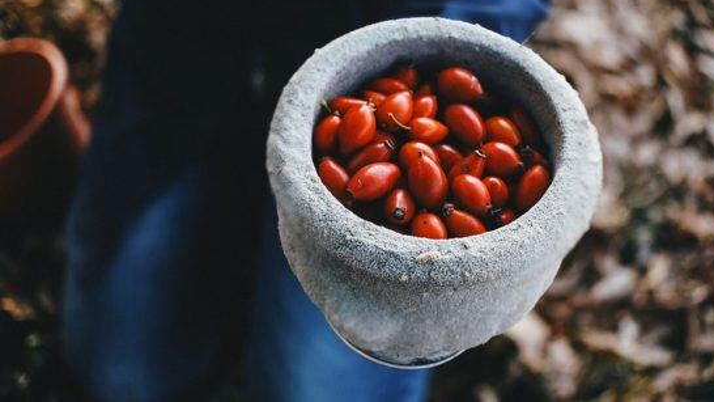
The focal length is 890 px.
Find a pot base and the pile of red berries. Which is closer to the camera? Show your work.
Pot base: at (399, 364), depth ≈ 36.8 cm
Pile of red berries: at (432, 155), depth ≈ 32.9 cm
Compare the depths: 32.9 < 36.8
Closer: pile of red berries
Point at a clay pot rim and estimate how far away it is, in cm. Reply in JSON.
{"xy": [417, 250], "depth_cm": 30.6}
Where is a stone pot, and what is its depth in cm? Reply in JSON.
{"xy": [416, 270], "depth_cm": 30.6}
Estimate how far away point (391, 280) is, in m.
0.309
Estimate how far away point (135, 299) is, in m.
0.508
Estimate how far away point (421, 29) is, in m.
0.362
